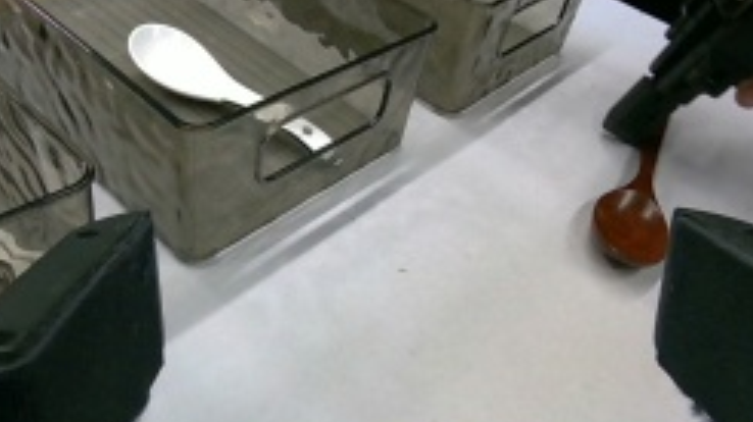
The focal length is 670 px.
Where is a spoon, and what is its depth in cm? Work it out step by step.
Pixel: (632, 227)
Edges: (594, 205), (655, 201)
Size in the image = √((655 - 594)² + (205 - 201)²) = 61 px
Real size ≈ 3.2 cm
Depth = focal length × real size / size in the image = 670 × 3.2 / 61 = 35.1 cm
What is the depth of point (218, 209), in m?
0.28
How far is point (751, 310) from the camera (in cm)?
7.7
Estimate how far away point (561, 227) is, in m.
0.35
